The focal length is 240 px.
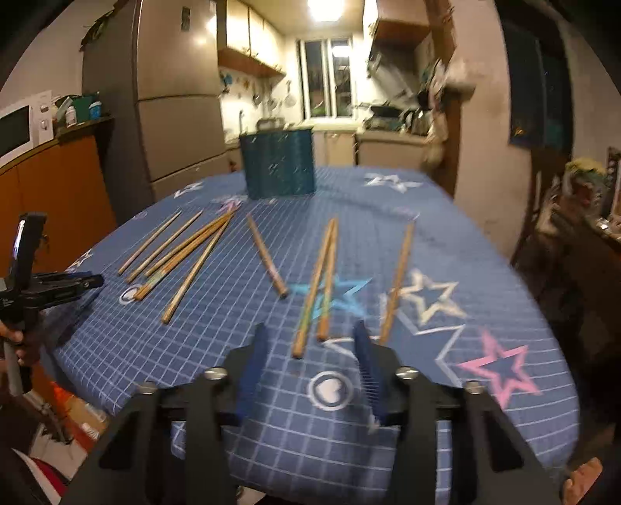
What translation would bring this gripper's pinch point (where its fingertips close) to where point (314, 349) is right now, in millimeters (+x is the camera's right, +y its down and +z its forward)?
(2, 25, 36)

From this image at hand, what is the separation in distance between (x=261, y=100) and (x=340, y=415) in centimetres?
353.6

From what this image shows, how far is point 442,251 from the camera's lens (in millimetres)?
261

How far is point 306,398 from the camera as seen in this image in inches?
5.22

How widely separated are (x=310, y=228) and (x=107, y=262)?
14.37 inches

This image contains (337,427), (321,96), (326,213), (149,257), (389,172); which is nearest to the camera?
(337,427)

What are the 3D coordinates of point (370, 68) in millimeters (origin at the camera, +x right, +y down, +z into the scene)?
(756, -2447, 2177)

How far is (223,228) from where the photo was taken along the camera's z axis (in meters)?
0.36

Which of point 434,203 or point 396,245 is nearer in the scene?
point 396,245

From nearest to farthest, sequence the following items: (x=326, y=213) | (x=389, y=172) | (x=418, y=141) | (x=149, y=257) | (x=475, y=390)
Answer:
(x=475, y=390) < (x=149, y=257) < (x=326, y=213) < (x=389, y=172) < (x=418, y=141)

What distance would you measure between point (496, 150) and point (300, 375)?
5.098 ft

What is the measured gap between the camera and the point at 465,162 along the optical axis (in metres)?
1.05

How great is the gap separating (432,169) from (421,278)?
1.46 metres

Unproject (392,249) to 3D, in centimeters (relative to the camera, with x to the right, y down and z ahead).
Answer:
(9.9, -1.8, 27.2)

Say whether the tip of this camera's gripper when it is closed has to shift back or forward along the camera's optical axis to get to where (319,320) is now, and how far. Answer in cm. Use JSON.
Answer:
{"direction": "forward", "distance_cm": 6.0}

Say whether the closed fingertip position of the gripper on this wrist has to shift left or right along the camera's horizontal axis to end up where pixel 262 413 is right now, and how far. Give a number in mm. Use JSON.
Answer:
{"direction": "left", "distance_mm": 30}

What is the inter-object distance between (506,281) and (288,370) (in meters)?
0.25

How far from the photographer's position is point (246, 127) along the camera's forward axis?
2.49 metres

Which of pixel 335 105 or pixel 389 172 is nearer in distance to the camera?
pixel 389 172

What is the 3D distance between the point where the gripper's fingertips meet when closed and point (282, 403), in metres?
0.05

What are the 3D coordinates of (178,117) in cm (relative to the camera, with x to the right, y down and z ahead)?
(-56.9, -64.2, 78.0)

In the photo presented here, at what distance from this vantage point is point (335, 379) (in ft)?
0.47

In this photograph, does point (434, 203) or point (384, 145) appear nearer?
point (434, 203)

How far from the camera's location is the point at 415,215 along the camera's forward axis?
0.36 meters

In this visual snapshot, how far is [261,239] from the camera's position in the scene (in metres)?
0.32

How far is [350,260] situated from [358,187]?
0.30m

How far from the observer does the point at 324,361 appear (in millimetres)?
156
